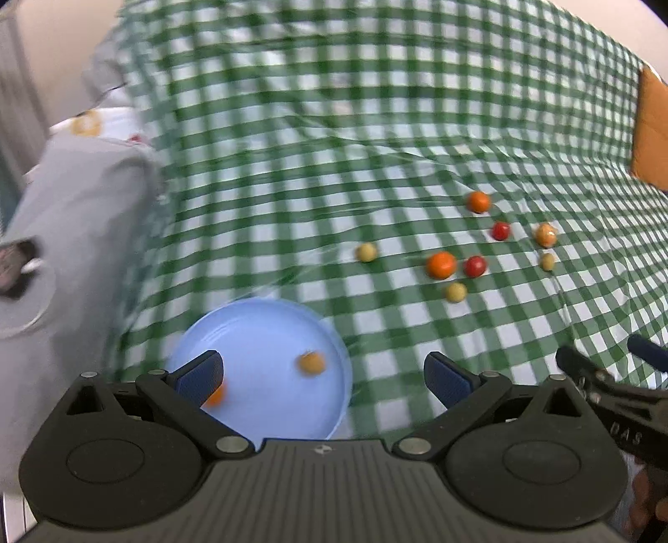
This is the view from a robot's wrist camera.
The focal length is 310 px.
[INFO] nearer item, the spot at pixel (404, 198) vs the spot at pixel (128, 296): the spot at pixel (128, 296)
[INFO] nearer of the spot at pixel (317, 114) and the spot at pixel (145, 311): the spot at pixel (145, 311)
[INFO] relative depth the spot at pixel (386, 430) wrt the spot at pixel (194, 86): -17.5 cm
